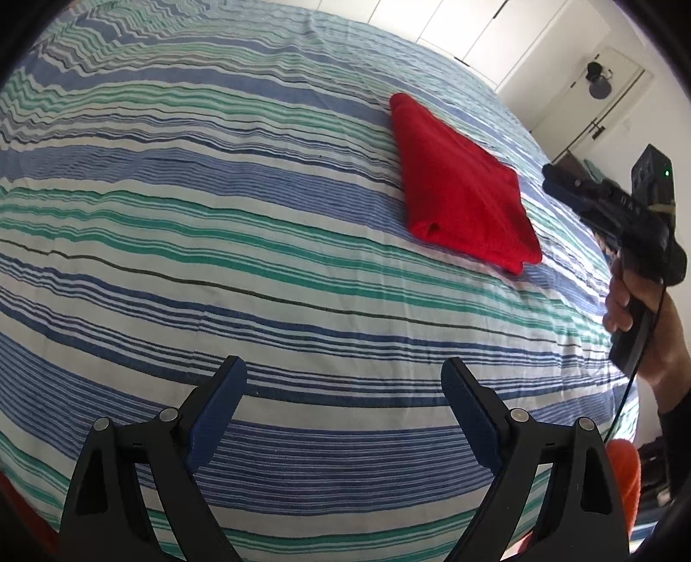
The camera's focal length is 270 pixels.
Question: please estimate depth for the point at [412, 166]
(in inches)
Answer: 9.8

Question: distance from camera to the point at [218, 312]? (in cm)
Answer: 15.3

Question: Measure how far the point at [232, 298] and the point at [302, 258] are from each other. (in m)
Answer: 0.058

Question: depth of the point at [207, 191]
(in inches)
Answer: 7.4

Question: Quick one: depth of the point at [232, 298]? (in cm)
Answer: 16.0

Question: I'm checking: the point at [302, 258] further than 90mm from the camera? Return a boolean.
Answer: true

